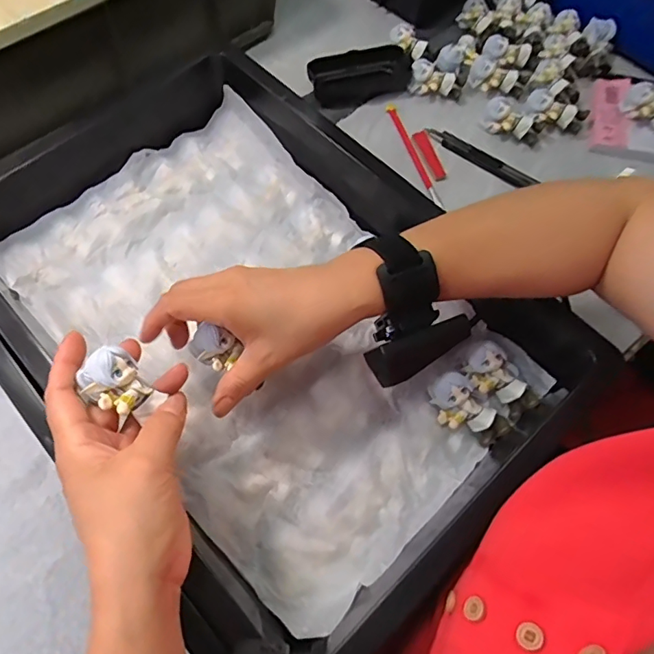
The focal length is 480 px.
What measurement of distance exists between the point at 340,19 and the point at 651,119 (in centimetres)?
36.1

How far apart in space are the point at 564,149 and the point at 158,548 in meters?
0.540

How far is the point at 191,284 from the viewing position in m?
0.316

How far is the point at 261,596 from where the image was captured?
0.320 meters

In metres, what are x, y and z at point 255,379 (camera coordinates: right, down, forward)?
(-0.048, 0.035, 0.315)

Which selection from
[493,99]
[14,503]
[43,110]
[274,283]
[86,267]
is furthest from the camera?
[493,99]

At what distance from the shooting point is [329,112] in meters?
0.558

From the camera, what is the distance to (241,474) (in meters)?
0.350

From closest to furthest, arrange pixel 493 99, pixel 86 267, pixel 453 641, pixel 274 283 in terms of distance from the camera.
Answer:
pixel 453 641 < pixel 274 283 < pixel 86 267 < pixel 493 99

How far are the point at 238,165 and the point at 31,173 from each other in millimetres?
198

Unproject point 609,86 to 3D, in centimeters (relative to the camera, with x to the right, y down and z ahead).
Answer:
(29.0, -24.8, 53.6)

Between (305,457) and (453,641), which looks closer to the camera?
(453,641)

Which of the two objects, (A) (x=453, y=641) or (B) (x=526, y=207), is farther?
(B) (x=526, y=207)

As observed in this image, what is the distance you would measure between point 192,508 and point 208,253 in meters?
0.218

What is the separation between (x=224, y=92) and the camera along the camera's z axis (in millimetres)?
487

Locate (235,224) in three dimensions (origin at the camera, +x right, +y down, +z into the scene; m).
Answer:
(-0.087, -0.095, 0.448)

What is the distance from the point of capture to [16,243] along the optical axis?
1.336 ft

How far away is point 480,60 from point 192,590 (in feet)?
1.900

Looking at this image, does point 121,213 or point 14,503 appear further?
point 121,213

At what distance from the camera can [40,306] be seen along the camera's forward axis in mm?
394

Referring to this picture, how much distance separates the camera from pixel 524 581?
23.9 cm

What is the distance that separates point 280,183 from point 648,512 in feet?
1.261

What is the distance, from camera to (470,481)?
1.200 ft
